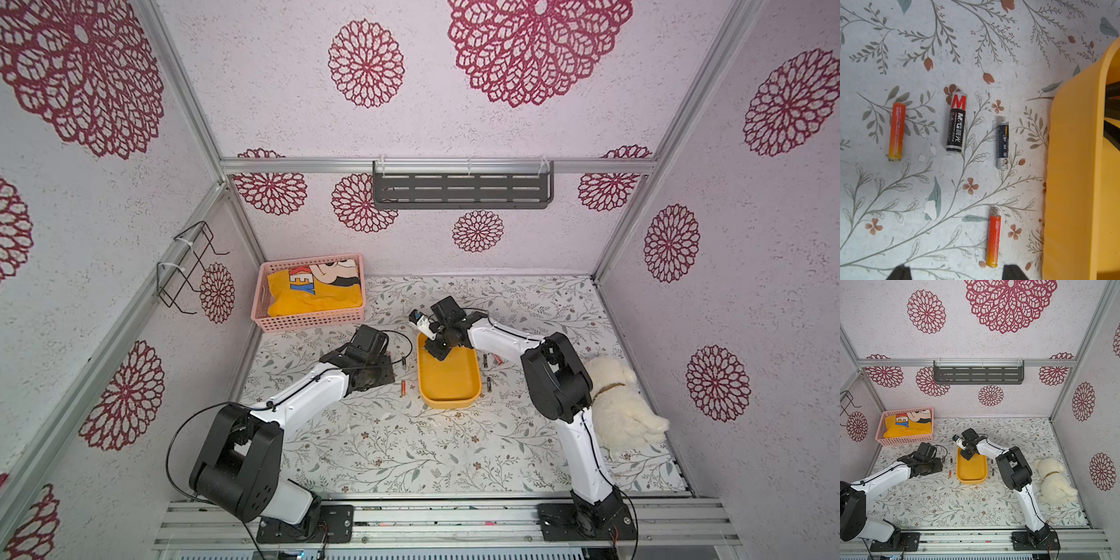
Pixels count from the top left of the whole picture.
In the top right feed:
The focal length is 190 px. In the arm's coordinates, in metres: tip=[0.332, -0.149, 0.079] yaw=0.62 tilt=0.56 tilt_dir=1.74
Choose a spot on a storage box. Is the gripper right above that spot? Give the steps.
Storage box: pixel (1072, 174)
Where the gripper would land: (939, 230)
Gap right in the picture ≈ 0.100 m
Gap up in the picture ≈ 0.045 m
Picture right, in the arm's axes = (cos(yaw), sin(yaw)) = (cos(0.62), sin(0.62)) = (0.814, 0.581)
Picture up, in the arm's axes = (-sin(yaw), cos(yaw)) = (-0.581, 0.814)
Move = gap right × picture right + gap up × picture up = 0.100 × (0.814, 0.581) + 0.045 × (-0.581, 0.814) = (0.055, 0.095) m
Goal = tip + move = (0.332, -0.149) + (0.055, 0.095) = (0.387, -0.054) m
Length of the move = √(0.055² + 0.095²) = 0.110 m
Lined up (within 0.02 m)? 0.110 ≥ 0.02, so no
